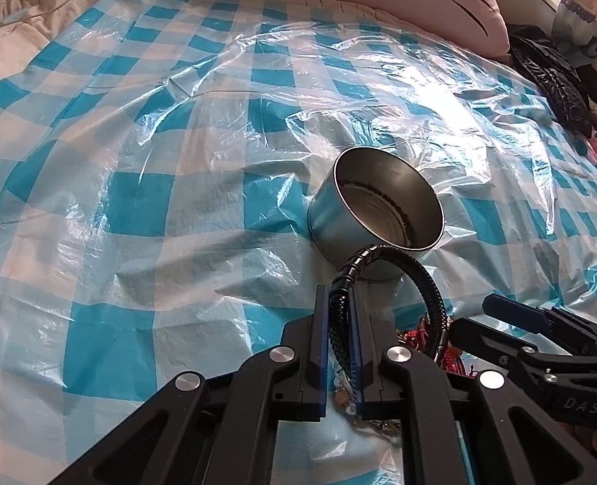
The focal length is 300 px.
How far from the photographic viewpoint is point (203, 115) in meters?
0.261

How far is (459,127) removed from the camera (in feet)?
1.224

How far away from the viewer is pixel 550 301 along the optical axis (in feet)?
0.824

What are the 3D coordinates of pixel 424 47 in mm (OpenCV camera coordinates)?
(302, -481, 590)

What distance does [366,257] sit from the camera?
14.7 cm

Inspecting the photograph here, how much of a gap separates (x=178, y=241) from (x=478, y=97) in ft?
2.160

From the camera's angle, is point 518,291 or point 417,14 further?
point 417,14

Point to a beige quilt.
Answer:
[15, 16]

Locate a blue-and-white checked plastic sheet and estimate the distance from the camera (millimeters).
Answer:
(138, 193), 202 millimeters

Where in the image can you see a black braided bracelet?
[427,287]

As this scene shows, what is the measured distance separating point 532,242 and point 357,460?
0.981ft

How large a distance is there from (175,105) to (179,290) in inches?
7.47

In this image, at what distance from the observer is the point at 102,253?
168 millimetres

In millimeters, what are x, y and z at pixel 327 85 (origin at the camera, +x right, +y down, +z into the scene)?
(34, -205, 357)

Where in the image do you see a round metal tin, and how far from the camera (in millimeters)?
(335,205), 195 millimeters

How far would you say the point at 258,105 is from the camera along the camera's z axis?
28.4 cm

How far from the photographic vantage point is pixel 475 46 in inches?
25.97

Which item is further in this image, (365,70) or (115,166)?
(365,70)

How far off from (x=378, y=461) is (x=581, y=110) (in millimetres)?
1117

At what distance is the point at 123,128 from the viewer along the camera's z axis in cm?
21.8

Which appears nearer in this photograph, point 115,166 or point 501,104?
point 115,166
